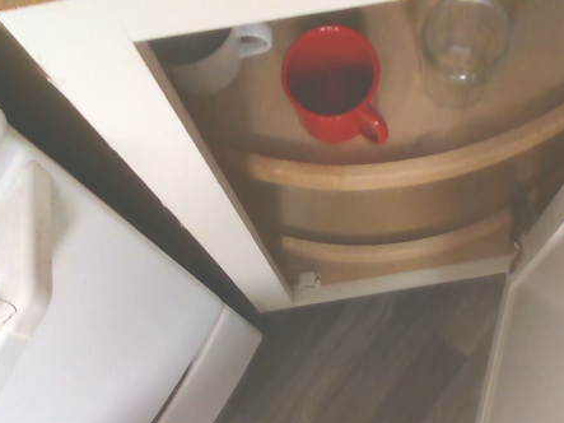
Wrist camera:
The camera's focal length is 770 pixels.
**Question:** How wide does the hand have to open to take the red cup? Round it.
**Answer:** roughly 8 cm

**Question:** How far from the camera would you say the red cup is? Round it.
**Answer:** Looks like 75 cm.

